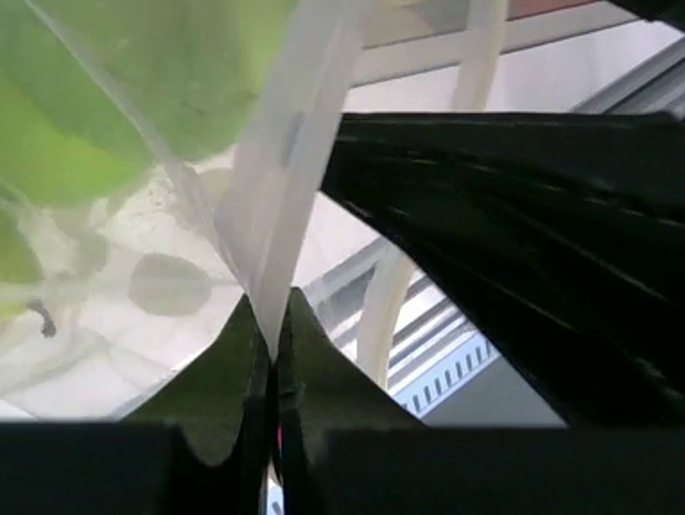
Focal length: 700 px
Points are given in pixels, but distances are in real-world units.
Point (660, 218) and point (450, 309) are forty-four centimetres apart.
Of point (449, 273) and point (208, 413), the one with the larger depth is point (449, 273).
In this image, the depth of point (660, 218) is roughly ten centimetres.
